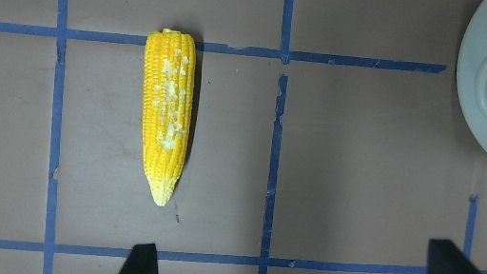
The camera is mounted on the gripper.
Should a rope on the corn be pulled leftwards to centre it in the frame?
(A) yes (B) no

B

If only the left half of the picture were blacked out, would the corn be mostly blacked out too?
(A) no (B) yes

B

